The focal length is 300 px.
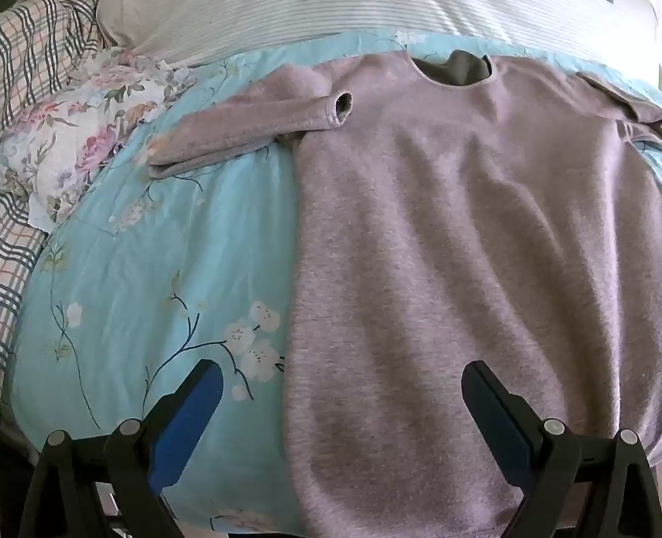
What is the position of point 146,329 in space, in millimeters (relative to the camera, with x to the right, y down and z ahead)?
(-152, 49, 216)

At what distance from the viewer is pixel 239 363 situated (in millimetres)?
189

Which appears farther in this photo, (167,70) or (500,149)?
(167,70)

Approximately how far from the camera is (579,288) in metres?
0.14

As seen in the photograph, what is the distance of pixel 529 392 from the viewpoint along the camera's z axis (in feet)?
0.44

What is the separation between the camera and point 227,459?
156 mm

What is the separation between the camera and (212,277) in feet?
0.77

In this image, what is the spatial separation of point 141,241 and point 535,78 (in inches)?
22.90

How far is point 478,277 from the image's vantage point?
17.2 centimetres

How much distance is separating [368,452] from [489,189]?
0.21 metres

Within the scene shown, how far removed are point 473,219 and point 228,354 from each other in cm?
19.7

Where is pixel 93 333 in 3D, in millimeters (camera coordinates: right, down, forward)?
(-227, 60, 223)

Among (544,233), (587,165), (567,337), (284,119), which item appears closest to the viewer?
(567,337)

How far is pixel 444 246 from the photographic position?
0.20m

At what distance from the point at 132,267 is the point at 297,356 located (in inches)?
8.05

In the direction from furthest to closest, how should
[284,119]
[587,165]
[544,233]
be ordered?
[284,119] → [587,165] → [544,233]

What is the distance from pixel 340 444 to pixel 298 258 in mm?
130

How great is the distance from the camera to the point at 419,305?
17.8 centimetres

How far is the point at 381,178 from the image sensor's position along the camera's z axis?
0.825 ft

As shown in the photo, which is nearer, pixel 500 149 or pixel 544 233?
pixel 544 233

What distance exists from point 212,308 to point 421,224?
6.55 inches

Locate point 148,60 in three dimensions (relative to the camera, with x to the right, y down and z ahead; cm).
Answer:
(-42.0, -47.8, 48.7)

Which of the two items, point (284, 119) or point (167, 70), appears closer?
point (284, 119)
